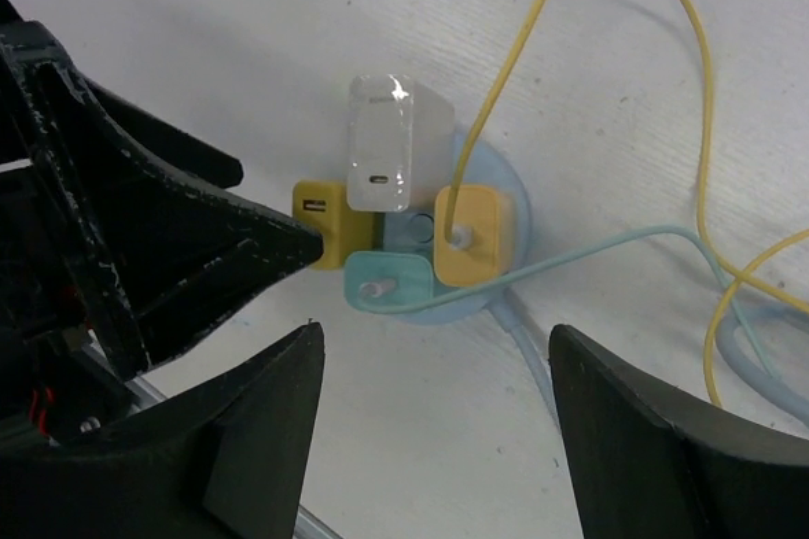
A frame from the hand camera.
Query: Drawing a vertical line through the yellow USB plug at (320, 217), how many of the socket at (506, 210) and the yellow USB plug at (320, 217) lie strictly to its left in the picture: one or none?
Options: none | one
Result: none
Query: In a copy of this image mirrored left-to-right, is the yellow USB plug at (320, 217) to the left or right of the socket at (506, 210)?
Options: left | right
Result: right
